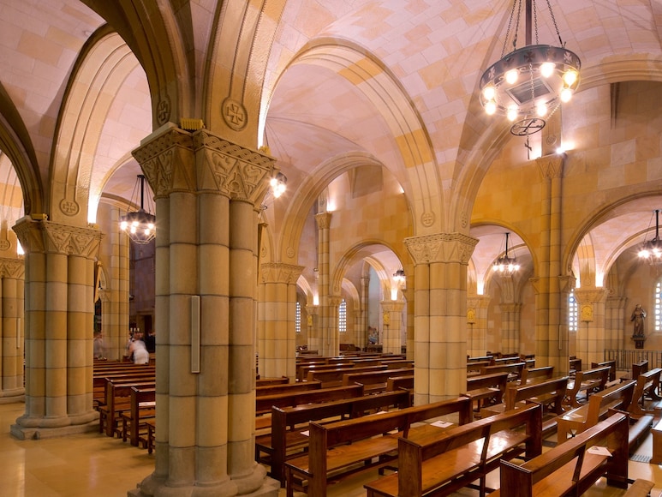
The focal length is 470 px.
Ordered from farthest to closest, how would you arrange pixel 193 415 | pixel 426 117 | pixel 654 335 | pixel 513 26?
pixel 654 335 > pixel 426 117 > pixel 513 26 > pixel 193 415

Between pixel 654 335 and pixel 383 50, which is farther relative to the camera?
pixel 654 335

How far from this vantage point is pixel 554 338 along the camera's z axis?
13003mm

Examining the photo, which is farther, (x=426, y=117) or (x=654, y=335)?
(x=654, y=335)

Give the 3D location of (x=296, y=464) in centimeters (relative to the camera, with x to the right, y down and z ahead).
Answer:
(-35, 228, 496)

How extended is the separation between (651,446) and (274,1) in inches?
337

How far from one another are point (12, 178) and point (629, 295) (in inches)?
1008

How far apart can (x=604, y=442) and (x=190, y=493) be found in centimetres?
461

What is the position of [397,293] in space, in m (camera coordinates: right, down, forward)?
(3.70, 2.47, 25.52)

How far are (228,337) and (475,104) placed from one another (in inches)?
249

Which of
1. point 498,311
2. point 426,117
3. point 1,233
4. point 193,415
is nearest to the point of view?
point 193,415

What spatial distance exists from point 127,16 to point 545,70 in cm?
437

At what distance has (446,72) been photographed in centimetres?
788

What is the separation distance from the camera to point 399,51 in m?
7.65

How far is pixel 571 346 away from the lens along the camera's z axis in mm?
24812

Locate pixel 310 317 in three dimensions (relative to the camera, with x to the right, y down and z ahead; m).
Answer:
(-1.17, 4.07, 27.72)

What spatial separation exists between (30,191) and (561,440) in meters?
9.25

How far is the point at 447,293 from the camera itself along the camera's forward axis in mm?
8905

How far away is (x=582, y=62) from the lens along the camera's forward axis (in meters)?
7.76

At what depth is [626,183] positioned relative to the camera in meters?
12.7

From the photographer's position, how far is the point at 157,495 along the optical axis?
4276mm

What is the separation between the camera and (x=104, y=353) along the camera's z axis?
19.4m

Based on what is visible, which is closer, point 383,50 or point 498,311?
point 383,50
